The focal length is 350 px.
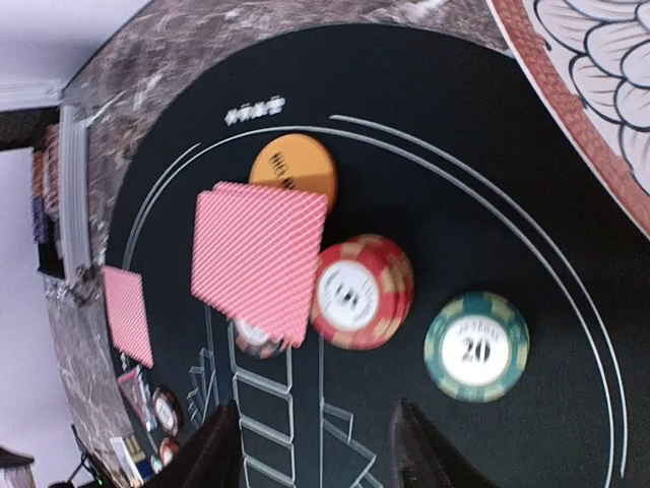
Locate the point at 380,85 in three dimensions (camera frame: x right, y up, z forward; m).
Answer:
(0.027, 0.066, 0.133)

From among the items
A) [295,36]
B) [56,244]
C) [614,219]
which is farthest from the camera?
[56,244]

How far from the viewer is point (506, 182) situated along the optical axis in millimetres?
109

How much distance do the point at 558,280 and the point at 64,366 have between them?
751 millimetres

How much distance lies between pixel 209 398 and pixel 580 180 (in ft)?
0.811

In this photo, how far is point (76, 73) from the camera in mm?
373

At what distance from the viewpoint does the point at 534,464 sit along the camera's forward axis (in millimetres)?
105

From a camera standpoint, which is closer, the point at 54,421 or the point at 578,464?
the point at 578,464

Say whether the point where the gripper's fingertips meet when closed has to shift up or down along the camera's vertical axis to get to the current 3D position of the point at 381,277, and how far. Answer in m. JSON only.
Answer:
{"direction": "up", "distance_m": 0.040}

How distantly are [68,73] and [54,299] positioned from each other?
38.8 cm

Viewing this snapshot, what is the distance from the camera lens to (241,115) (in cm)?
18.0

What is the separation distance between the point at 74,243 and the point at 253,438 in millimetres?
287

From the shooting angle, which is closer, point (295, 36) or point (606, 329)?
point (606, 329)

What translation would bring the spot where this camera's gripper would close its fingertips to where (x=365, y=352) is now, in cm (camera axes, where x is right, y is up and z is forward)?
(2.2, 0.4, 5.5)

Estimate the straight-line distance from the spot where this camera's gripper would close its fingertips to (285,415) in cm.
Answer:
9.9

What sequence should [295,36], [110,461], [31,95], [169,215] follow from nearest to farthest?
[295,36], [169,215], [31,95], [110,461]

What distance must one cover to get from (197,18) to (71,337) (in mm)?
504

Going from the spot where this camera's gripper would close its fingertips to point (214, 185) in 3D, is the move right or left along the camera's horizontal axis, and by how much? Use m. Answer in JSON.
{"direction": "left", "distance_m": 0.059}

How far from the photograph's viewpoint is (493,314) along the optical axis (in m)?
0.110

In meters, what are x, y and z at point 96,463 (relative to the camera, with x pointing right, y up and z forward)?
(-0.456, -0.455, 0.528)

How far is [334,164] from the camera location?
0.149 metres

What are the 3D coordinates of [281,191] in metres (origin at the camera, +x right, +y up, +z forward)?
(-0.015, 0.024, 0.154)

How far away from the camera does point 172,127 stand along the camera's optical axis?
8.68 inches

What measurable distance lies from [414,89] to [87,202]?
366mm

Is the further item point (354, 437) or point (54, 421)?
point (54, 421)

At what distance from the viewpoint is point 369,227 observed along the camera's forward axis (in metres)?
0.143

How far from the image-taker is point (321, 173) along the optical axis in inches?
5.88
